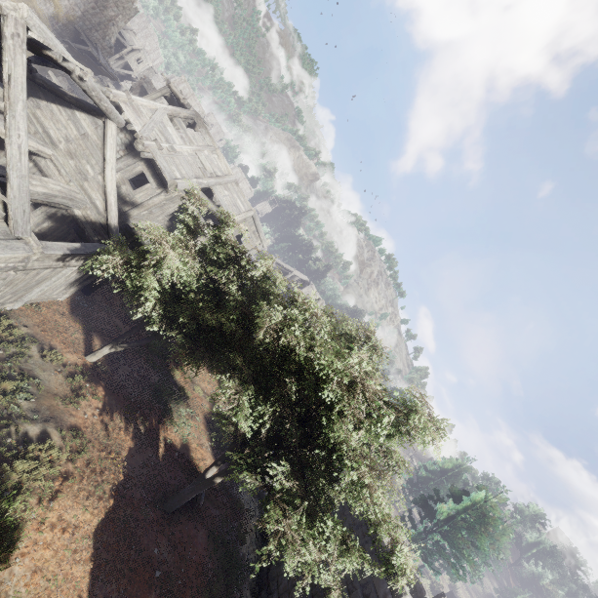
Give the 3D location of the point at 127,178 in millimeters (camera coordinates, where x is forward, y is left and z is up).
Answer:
(15579, 8678, 6123)

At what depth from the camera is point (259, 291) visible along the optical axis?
1177 centimetres

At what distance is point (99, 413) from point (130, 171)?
37.9 feet

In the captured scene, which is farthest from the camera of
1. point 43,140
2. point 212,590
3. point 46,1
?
point 46,1

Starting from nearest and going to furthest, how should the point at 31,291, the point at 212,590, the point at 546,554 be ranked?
the point at 212,590
the point at 31,291
the point at 546,554

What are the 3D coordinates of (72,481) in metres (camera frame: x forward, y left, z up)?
(7.66, 5.53, -4.43)

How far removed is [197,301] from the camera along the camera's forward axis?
1001 centimetres

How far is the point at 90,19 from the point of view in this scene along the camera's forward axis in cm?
2427

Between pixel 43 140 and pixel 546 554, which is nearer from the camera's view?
pixel 43 140

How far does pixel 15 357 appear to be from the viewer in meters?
9.30

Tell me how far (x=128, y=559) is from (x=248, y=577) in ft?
17.8

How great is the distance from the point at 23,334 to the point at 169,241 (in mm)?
5977

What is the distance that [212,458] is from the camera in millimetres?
13648

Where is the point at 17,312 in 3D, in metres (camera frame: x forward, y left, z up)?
(10.69, 9.72, -0.45)

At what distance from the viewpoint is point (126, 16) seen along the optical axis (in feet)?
92.6

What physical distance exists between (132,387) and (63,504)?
5.29m

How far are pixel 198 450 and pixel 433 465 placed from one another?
121 ft

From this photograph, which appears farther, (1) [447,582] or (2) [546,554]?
(2) [546,554]

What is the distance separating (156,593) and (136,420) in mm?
4977

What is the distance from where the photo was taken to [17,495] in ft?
21.9

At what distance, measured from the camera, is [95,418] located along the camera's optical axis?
9.82m

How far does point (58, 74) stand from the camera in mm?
27559
